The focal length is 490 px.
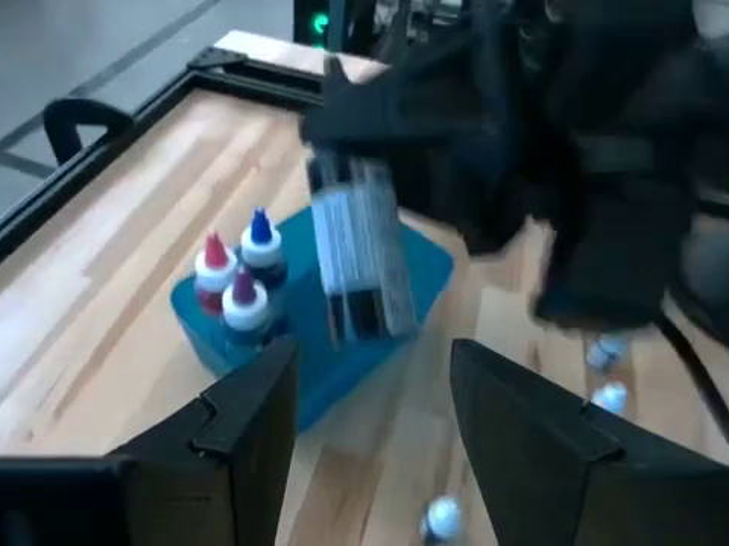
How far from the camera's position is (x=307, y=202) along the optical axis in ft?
1.651

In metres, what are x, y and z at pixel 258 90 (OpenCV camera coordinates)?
(-0.133, -0.230, 0.612)

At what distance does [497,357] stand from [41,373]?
36.3 cm

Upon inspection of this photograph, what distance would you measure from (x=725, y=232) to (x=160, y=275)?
543mm

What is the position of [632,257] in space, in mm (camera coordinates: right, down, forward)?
(93, -6, 176)

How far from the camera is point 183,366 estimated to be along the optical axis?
362mm

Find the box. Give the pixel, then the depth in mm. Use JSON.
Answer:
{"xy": [321, 364], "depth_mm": 365}

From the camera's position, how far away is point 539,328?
1.400ft

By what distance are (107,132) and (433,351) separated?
16.18 inches

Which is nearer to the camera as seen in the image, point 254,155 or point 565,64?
point 565,64

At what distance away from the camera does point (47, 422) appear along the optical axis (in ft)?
1.049

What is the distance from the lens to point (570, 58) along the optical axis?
0.491ft

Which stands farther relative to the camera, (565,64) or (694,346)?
(694,346)

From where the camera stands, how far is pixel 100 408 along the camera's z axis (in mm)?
331

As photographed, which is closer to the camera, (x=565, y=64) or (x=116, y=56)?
(x=565, y=64)

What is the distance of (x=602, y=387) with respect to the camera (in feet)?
1.294

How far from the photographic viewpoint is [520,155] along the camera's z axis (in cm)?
16.4

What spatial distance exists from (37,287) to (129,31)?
265.7 cm
